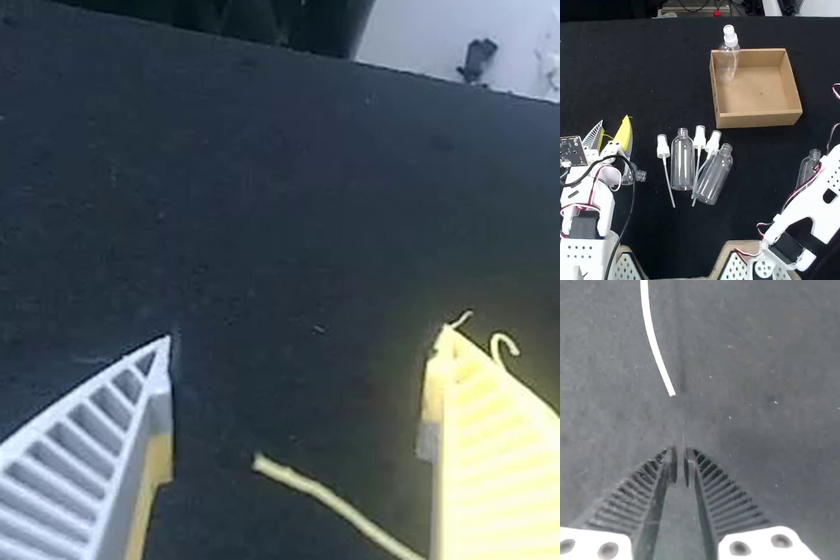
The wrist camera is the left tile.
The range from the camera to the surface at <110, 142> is 14.1 inches.
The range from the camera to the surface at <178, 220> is 13.0 inches.
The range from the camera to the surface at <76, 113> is 14.4 inches.
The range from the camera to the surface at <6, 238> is 11.9 inches.
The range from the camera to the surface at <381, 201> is 14.5 inches.
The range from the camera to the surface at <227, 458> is 10.1 inches.
